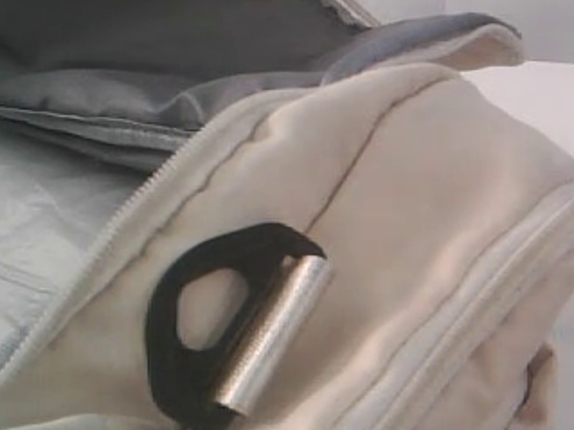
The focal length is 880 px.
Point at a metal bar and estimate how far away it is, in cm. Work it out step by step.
Pixel: (276, 335)
Endpoints: (229, 407), (318, 256)
Span in the image = √((318 - 229)² + (407 - 256)²) = 175 px
Actual span ≈ 3.8 cm
Depth = focal length · actual span / span in the image = 880 · 3.8 / 175 = 19.1 cm
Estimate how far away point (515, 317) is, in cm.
21.3
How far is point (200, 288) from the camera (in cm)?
19.2
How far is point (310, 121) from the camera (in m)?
0.219
